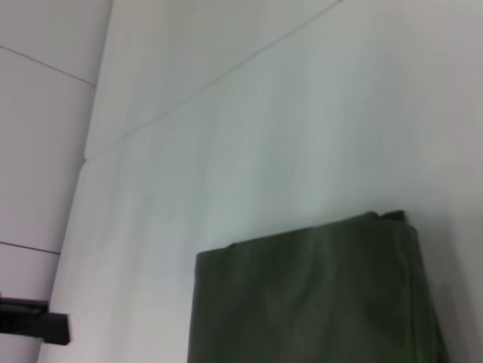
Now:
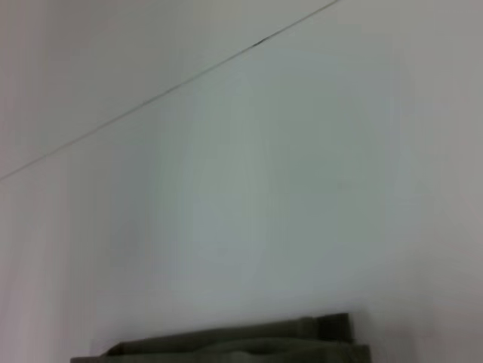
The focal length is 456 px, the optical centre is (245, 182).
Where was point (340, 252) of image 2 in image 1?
[402, 165]
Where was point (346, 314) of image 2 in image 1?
[403, 211]
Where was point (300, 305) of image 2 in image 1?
[368, 207]
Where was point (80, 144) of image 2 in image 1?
[196, 98]
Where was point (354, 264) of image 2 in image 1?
[412, 173]
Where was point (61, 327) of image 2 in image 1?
[186, 238]
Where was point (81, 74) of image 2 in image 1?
[195, 39]
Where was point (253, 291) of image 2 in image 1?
[332, 200]
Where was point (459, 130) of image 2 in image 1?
out of view
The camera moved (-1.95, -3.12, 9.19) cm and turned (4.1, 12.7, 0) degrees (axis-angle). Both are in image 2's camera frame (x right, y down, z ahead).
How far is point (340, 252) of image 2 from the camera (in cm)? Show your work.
In image 1: (402, 165)
Lens distortion: small
Corrected for the turn = (402, 165) rotated by (-4.1, -12.7, 0) degrees = (295, 198)
Disparity in y = 198 - 252 = -54 px
Pixels from centre = 198 - 182 = 16 px
Depth = (focal length * move down - pixels from centre * move ahead) / disparity = (456 * (-3.12) - 16 * 9.19) / (-54) = (-1422.72 - 147.04) / (-54) = -1569.76 / (-54) = 29.1 cm
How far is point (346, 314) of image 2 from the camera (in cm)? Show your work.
In image 1: (403, 211)
Lens distortion: small
Corrected for the turn = (403, 211) rotated by (-4.1, -12.7, 0) degrees = (297, 242)
Disparity in y = 242 - 314 = -72 px
Pixels from centre = 242 - 182 = 60 px
Depth = (focal length * move down - pixels from centre * move ahead) / disparity = (456 * (-3.12) - 60 * 9.19) / (-72) = (-1422.72 - 551.4) / (-72) = -1974.12 / (-72) = 27.4 cm
